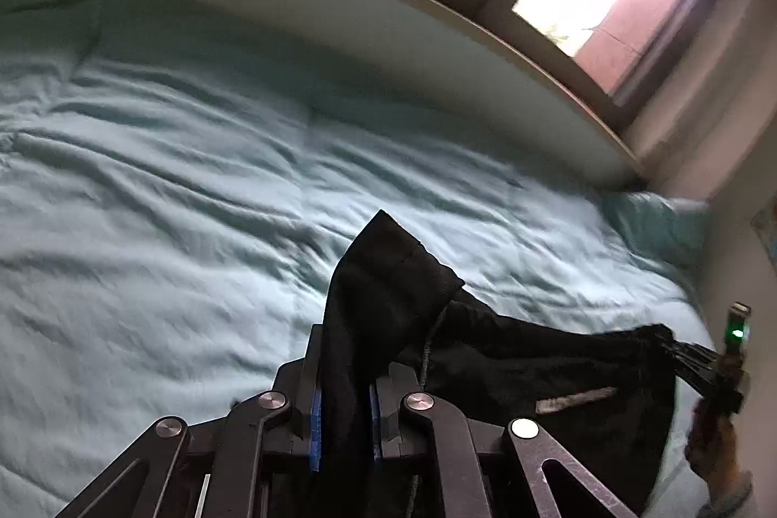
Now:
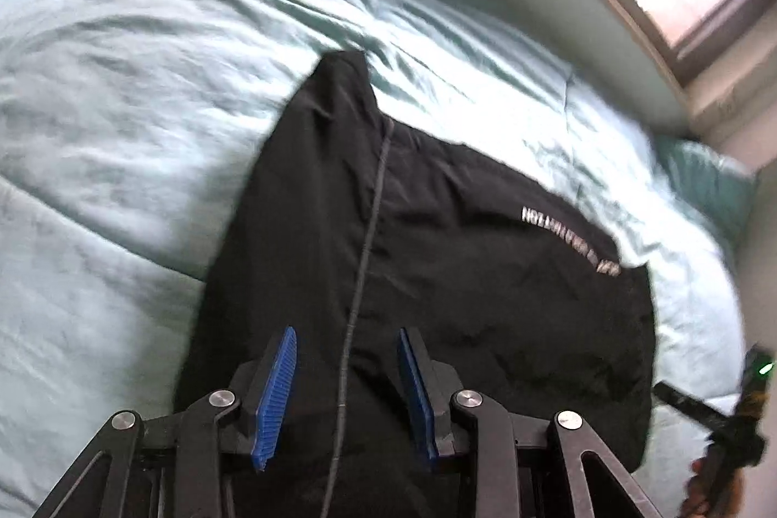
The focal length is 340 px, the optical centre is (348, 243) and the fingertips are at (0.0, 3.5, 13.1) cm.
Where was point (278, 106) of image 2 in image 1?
[221, 362]
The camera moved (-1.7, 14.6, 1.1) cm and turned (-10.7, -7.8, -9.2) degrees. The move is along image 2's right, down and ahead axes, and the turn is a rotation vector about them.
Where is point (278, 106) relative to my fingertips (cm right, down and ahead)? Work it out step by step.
Same point in image 1: (221, 362)
Lens distortion: too large to triangulate
Estimated depth ≈ 26.3 cm
Right of the camera ≈ -5.8 cm
Down from the camera ≈ -11.4 cm
From the fingertips = (right, down, depth) - fingertips = (-5.8, -11.4, 26.3) - (0.0, 3.5, 13.1) = (-5.8, -14.9, 13.2) cm
Between the fingers? no
